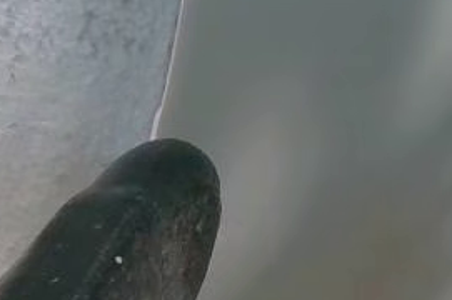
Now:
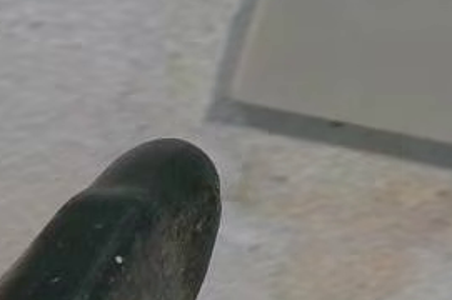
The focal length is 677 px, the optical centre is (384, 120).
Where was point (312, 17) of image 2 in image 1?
hidden
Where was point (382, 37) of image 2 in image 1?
[251, 252]
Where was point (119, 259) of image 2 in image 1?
on the gripper
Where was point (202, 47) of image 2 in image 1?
hidden
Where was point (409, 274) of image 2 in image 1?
out of view
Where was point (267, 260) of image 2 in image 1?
out of view
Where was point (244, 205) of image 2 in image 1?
out of view
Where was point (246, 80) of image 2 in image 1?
out of view
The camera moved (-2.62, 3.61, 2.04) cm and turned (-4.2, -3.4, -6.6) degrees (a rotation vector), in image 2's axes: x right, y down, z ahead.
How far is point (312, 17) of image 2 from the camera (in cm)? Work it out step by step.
Same point in image 1: hidden, so can't triangulate
Depth: about 14.8 cm
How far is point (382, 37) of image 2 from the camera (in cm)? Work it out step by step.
Same point in image 1: (251, 252)
Lens distortion: small
Without the rotation = (251, 252) rotated by (4.2, 3.4, 6.6) degrees = (282, 187)
Disparity in y = 187 - 37 = 150 px
Pixels from centre = 187 - 120 = 67 px
Depth = (focal length * move down - pixels from centre * move ahead) / disparity = (677 * 3.61 - 67 * 2.04) / 150 = (2443.97 - 136.68) / 150 = 2307.29 / 150 = 15.4 cm
